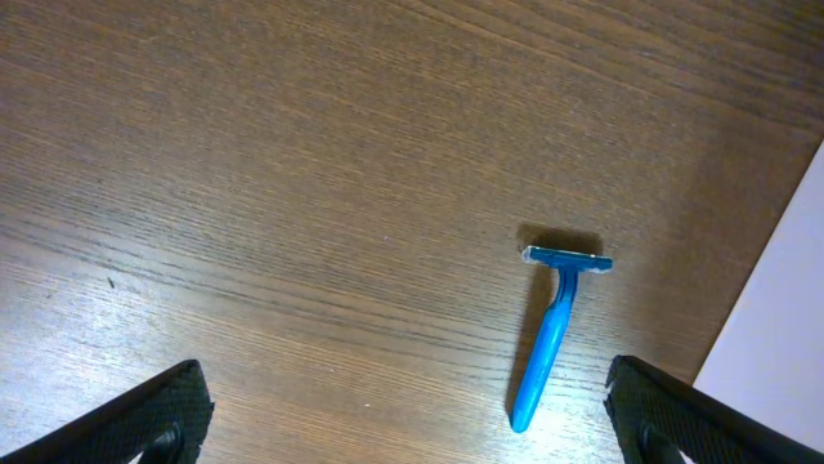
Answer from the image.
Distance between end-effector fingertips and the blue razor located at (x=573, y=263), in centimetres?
13.7

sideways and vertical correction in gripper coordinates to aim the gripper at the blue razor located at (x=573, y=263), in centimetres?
right by 7.9, down by 3.1

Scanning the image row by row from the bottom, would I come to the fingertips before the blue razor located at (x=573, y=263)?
yes

